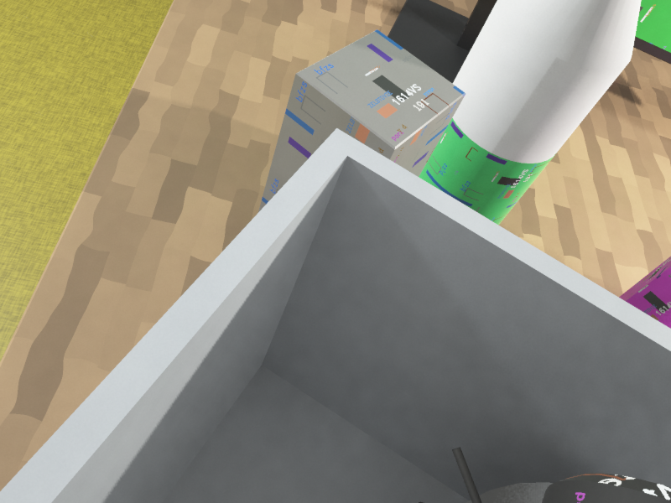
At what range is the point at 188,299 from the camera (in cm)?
19.4

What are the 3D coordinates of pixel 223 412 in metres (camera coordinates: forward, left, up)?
(0.379, 0.072, -0.104)

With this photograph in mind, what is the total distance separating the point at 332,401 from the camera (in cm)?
40.8

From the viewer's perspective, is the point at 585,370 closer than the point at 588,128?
Yes

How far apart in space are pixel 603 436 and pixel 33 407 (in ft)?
1.09

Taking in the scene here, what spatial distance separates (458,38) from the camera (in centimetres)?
74.7

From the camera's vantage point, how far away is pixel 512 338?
281mm

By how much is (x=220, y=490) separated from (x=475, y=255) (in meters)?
0.23

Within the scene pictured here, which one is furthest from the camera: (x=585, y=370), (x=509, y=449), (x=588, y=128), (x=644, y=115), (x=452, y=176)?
(x=644, y=115)

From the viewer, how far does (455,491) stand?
40.8 cm

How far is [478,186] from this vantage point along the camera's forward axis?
41.5 cm

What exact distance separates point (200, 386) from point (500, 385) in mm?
156

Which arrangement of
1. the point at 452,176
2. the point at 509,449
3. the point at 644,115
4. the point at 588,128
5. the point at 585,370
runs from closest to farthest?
1. the point at 585,370
2. the point at 509,449
3. the point at 452,176
4. the point at 588,128
5. the point at 644,115

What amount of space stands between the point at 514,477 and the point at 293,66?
0.47 m

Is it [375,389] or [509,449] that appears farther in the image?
[375,389]

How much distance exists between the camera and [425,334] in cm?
31.0

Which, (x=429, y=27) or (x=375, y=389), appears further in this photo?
(x=429, y=27)

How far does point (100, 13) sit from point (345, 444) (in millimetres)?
1561

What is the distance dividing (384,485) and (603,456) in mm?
150

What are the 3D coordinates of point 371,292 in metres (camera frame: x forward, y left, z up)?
(0.309, -0.019, -0.021)

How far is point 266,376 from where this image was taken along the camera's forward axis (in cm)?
42.0

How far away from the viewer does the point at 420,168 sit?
14.57 inches

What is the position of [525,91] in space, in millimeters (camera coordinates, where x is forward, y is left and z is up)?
(353, -114, 96)
